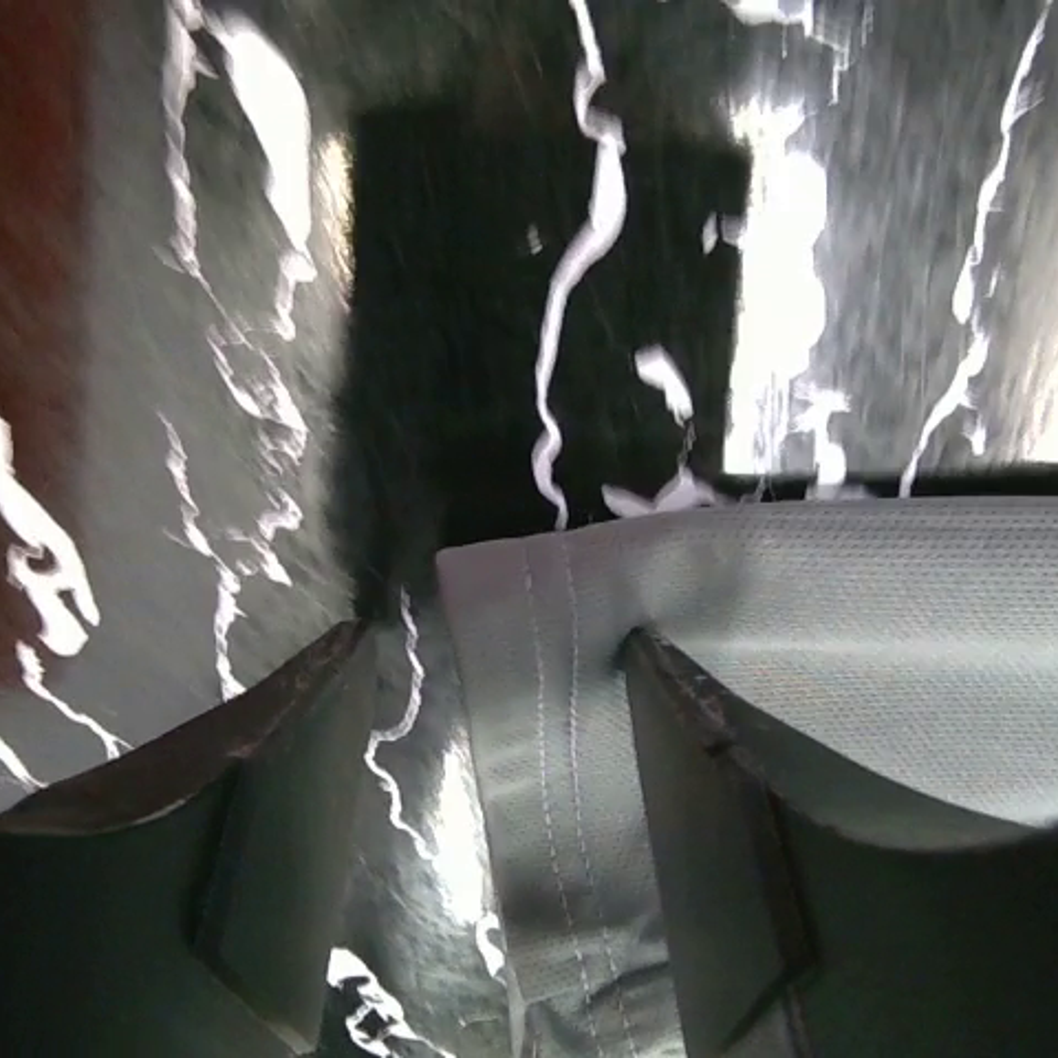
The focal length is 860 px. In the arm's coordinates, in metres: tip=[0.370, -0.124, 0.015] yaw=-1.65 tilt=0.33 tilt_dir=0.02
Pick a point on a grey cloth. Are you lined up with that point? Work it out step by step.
Grey cloth: pixel (1003, 655)
Going straight down, the gripper lands at: (500, 638)
Error right in the image ≈ 0.085 m
Error up in the image ≈ 0.004 m
Image right, in the arm's axes = (cos(yaw), sin(yaw)) = (cos(-1.65), sin(-1.65)) = (-0.079, -0.997)
Image up, in the arm's axes = (-sin(yaw), cos(yaw)) = (0.997, -0.079)
Move = error right · image right + error up · image up = 0.085 · (-0.079, -0.997) + 0.004 · (0.997, -0.079) = (-0.003, -0.085) m
Target = tip + move = (0.370, -0.124) + (-0.003, -0.085) = (0.367, -0.209) m
Length of the move = √((-0.003)² + (-0.085)²) = 0.085 m
Lined up (within 0.02 m)? 0.085 ≥ 0.02, so no
